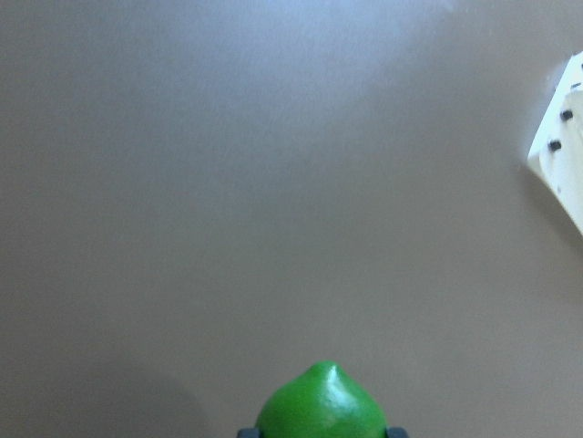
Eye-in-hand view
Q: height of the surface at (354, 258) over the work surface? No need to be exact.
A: around 0 cm
